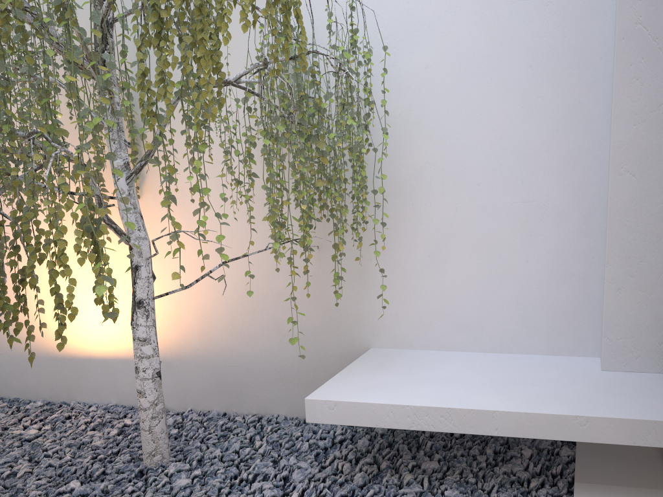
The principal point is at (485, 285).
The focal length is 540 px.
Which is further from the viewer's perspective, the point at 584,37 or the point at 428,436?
the point at 428,436

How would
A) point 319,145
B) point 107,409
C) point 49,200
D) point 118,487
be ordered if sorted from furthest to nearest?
point 107,409 → point 118,487 → point 319,145 → point 49,200

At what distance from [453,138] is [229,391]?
6.07 ft

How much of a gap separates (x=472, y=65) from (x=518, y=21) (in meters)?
0.27

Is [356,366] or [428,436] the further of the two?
[428,436]

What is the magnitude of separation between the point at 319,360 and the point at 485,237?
3.64ft

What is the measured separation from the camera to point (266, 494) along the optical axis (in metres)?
2.22

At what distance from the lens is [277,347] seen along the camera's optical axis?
2.92 metres

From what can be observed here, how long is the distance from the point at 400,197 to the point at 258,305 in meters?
0.98

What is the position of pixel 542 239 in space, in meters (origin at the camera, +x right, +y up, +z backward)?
(0.27, 0.21, -2.56)

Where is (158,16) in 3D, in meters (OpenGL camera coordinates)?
(-0.95, 0.77, -1.56)

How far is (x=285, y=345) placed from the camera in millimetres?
2912

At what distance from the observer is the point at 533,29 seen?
2.40 meters

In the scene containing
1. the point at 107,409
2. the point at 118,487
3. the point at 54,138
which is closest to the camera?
the point at 54,138

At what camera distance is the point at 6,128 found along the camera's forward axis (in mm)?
1453

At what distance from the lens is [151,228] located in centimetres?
294

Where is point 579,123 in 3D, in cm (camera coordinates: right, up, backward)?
(41, 72, -244)

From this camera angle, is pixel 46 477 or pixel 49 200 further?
pixel 46 477

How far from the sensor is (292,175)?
96.7 inches

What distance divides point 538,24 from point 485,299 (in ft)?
4.15

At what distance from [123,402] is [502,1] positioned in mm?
2996

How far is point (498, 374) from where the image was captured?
7.88 feet

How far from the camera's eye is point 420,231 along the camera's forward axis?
266 cm
